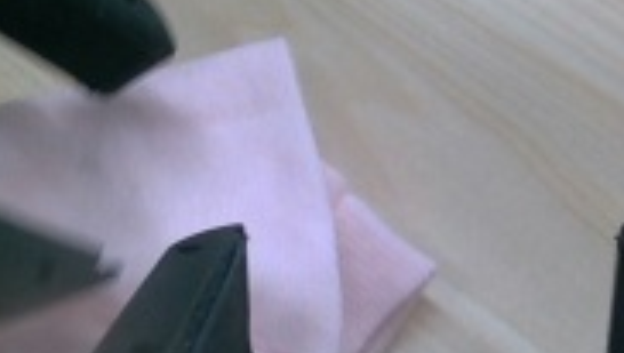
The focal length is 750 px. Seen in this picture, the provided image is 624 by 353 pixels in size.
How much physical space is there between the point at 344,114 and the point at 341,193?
0.02 meters

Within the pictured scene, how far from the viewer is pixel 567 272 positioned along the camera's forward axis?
0.14 metres

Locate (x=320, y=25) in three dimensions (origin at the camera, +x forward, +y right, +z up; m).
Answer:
(0.183, 0.002, 0.036)

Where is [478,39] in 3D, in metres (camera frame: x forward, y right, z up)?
(0.177, 0.040, 0.032)

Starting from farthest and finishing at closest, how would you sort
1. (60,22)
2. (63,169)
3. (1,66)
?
(1,66)
(63,169)
(60,22)

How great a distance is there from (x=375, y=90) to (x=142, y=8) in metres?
0.06

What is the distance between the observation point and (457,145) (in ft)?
0.52

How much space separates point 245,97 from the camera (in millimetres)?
157

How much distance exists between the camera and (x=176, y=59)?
0.18 m

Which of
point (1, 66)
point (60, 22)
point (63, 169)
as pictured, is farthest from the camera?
point (1, 66)

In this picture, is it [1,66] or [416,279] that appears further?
[1,66]

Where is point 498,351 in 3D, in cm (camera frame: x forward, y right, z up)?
(13.2, 3.4, -3.2)

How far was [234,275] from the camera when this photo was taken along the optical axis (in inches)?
3.25

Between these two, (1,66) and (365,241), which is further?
(1,66)

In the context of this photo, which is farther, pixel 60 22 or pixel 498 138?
pixel 498 138

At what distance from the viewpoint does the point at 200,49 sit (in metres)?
0.18

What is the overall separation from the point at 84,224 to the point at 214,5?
72 millimetres

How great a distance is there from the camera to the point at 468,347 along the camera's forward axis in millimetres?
133

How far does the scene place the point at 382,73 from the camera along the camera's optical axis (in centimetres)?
17.3

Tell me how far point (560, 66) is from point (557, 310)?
6.2 centimetres

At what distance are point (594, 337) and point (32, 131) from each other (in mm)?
119

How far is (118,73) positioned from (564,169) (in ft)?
0.30

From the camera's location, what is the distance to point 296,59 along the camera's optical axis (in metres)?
0.18
